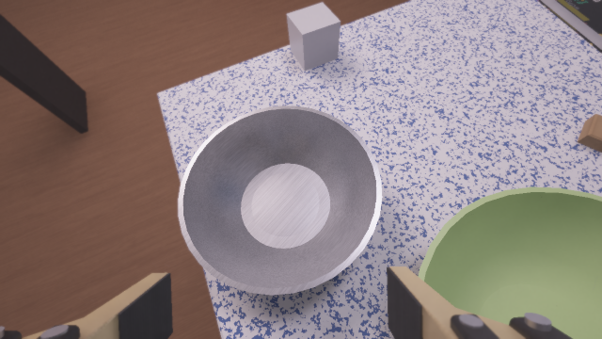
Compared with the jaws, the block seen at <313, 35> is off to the right.
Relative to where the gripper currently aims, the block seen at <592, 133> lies 0.23 m right and 0.08 m up.
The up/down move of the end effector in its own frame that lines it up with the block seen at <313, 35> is 0.17 m up.
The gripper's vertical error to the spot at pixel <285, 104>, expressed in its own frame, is 0.11 m up.
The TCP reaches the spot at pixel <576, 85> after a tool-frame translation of 0.25 m right, 0.12 m up and 0.13 m forward.
